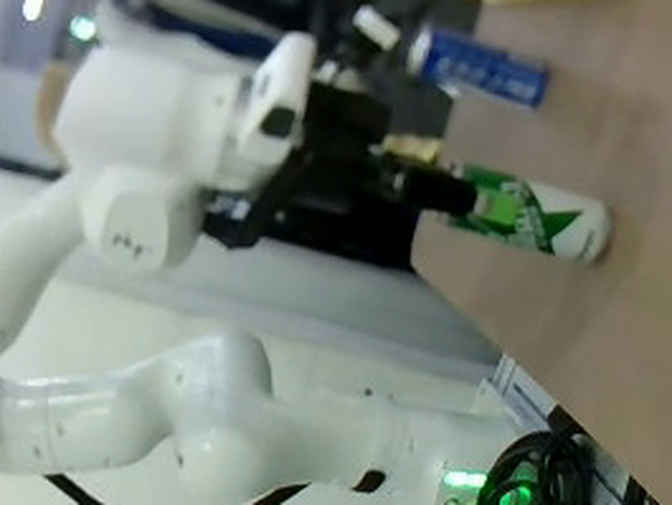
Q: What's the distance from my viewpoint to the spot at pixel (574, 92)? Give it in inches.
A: Around 32.3 in
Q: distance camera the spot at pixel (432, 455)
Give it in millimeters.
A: Around 946 mm
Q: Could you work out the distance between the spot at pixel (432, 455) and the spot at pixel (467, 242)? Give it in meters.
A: Around 0.225 m
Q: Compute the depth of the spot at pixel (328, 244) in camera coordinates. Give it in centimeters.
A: Around 188.9 cm
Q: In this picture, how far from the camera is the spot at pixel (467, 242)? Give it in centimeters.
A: Around 97.0 cm
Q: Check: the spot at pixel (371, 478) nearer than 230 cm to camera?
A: Yes
